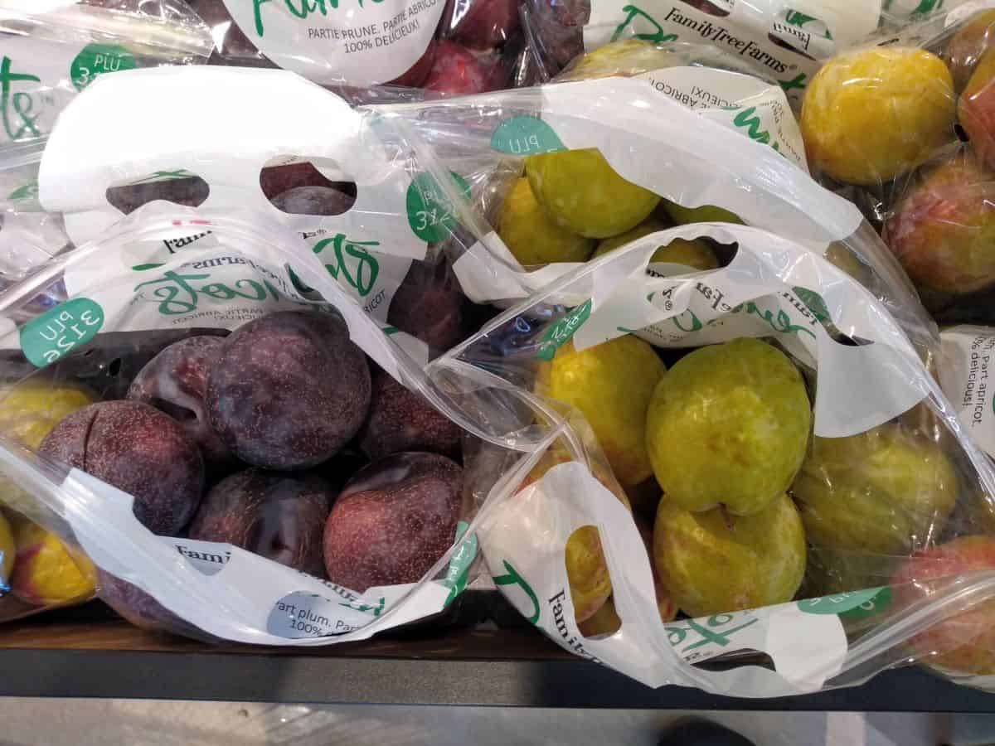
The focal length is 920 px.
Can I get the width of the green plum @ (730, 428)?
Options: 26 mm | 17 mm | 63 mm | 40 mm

63 mm

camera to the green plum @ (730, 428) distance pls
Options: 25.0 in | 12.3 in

12.3 in

